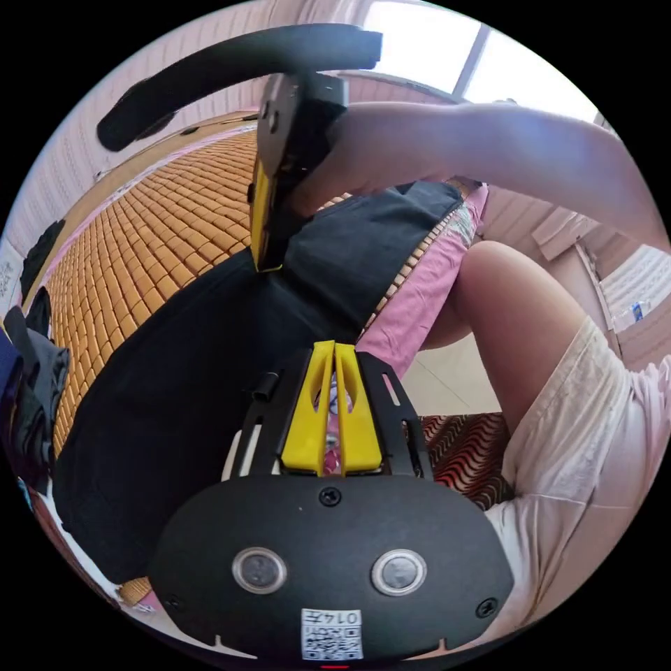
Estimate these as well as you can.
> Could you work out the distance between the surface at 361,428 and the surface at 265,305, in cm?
About 17.0 cm apart.
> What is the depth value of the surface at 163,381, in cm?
About 14.8 cm.
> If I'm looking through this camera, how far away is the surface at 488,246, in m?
Depth: 0.296 m.
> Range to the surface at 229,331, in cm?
That's 18.0 cm.
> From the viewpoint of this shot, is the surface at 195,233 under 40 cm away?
Yes
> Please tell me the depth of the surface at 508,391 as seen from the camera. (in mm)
241 mm, roughly.
